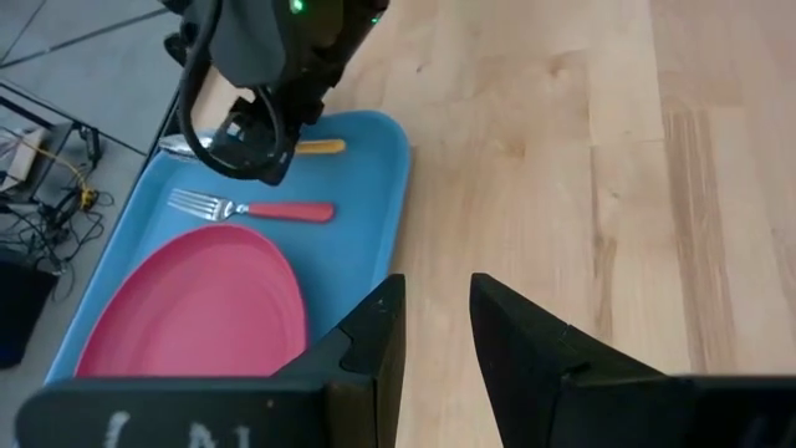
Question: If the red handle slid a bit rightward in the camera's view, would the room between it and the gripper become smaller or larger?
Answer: Smaller.

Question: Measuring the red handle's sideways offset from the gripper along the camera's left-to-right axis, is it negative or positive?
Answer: Negative.

